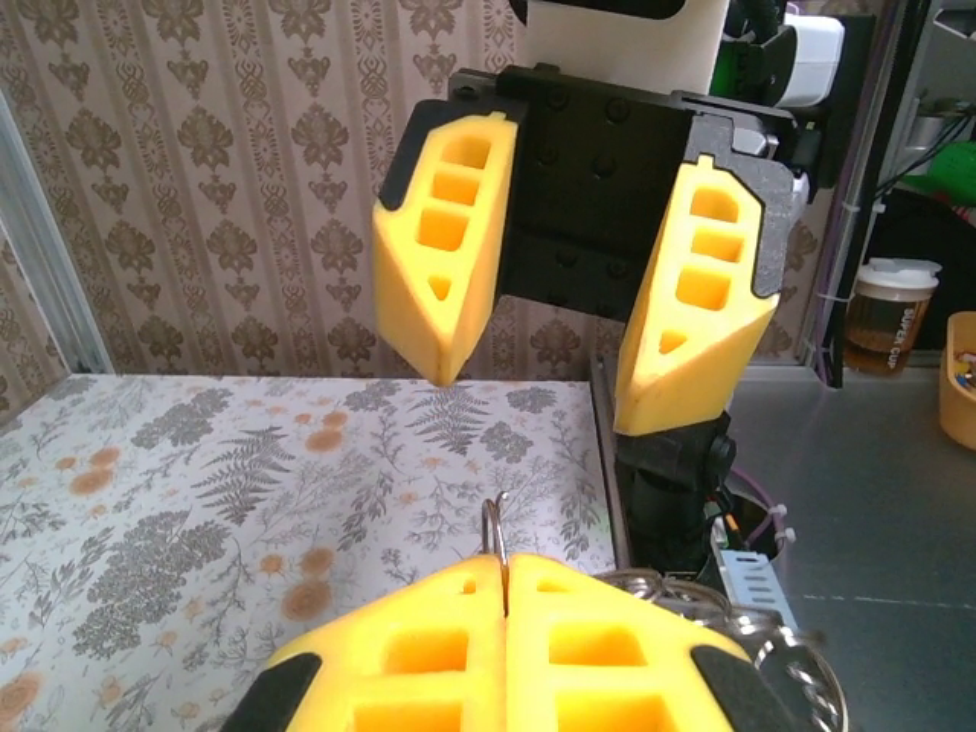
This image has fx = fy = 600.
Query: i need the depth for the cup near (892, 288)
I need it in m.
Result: About 0.700 m.
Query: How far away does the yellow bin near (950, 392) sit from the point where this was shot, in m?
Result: The depth is 0.625 m.
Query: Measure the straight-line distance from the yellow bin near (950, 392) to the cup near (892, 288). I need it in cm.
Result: It comes to 14.2 cm.
